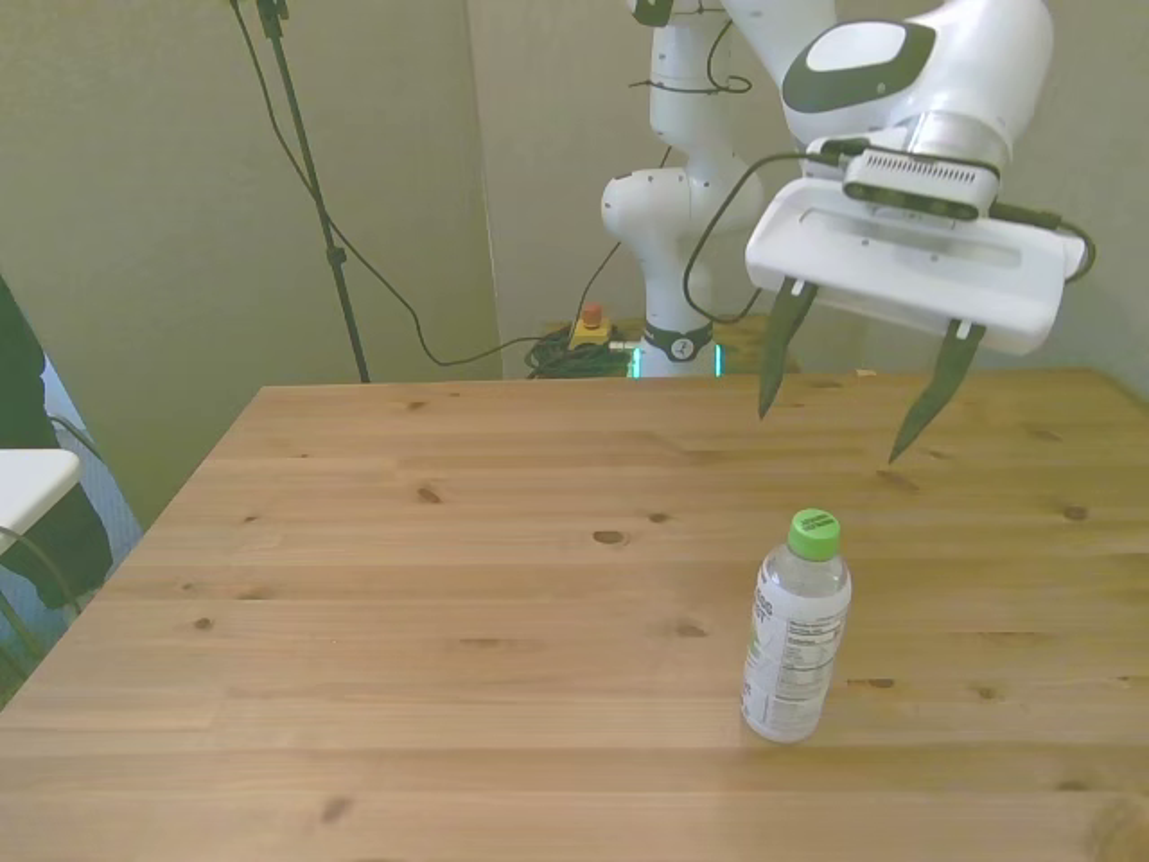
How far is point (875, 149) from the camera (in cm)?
48.0
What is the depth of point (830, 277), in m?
0.478
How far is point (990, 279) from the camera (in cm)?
44.0
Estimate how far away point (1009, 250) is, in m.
0.444
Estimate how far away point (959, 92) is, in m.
0.468
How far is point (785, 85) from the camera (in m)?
0.545
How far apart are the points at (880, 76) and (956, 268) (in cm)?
15.2
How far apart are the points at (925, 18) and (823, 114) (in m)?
0.098
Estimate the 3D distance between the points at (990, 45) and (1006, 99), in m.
0.039
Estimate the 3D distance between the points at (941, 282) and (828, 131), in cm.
16.0
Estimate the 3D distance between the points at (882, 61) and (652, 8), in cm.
40.8
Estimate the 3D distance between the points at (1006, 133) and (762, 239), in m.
0.166
